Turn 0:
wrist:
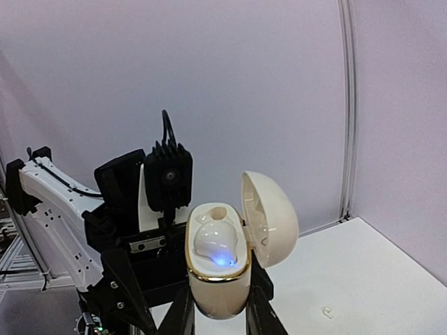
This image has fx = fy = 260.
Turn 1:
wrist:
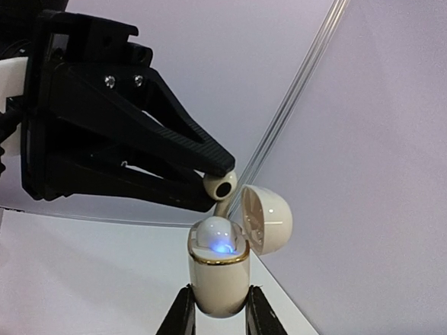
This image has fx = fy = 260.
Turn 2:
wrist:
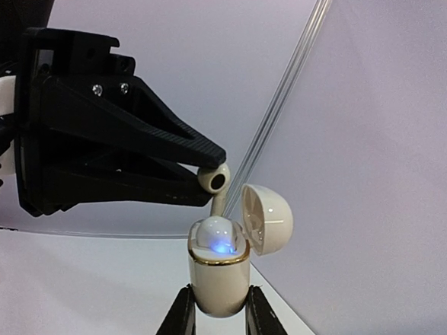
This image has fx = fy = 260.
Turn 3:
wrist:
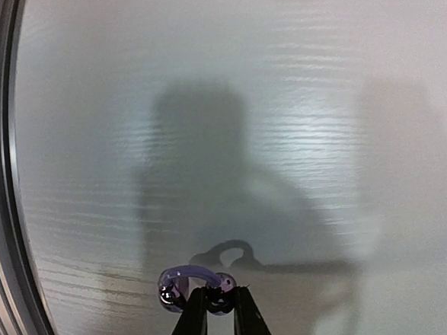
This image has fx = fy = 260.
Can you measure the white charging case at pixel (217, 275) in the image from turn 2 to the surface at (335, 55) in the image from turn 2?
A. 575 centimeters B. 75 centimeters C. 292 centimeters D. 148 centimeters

B

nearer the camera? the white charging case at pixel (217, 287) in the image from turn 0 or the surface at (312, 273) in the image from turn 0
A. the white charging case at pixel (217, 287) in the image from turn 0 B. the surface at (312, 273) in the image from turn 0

A

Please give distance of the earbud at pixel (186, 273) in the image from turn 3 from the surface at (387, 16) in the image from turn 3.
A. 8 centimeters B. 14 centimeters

B

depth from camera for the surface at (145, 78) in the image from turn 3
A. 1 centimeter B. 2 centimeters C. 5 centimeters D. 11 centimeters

D

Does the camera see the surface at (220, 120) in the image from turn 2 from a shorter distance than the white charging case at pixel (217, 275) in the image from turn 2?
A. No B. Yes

A

